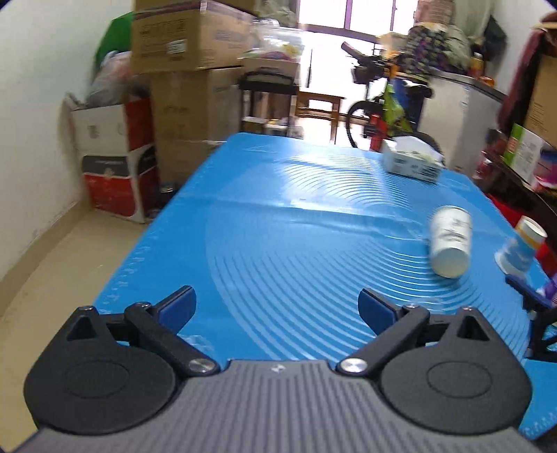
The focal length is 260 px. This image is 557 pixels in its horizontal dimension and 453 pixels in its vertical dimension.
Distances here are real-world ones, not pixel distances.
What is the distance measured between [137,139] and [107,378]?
97.1 cm

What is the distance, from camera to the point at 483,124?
40.15 inches

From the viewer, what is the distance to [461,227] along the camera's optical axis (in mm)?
262

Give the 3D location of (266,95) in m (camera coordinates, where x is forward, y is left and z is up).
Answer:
(1.391, 0.079, 0.781)

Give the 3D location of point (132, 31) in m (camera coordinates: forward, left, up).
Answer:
(0.528, 0.453, 0.604)

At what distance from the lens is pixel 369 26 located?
6.939 ft

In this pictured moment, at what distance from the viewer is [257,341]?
198 millimetres

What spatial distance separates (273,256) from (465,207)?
0.421 m

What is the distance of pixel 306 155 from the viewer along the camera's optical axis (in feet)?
1.765

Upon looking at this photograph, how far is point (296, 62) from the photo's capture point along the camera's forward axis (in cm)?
71.8

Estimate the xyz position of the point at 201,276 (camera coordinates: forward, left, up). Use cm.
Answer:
(24.8, 7.8, -4.8)

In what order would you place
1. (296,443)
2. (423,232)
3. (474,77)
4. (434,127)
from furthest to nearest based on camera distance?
1. (434,127)
2. (474,77)
3. (423,232)
4. (296,443)

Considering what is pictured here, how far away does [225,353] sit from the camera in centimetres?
18.5

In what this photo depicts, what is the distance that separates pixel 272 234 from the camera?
12.31 inches

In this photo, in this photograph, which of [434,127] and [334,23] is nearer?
[434,127]

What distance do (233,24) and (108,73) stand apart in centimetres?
51.0

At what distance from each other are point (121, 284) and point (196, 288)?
82 mm

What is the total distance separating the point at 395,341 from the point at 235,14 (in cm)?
98.5

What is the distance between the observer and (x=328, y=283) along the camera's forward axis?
256mm

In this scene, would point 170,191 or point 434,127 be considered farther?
point 434,127

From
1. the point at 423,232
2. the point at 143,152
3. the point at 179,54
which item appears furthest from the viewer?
the point at 143,152

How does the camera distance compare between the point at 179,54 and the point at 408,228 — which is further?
the point at 179,54

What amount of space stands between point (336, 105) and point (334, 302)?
6.063 feet
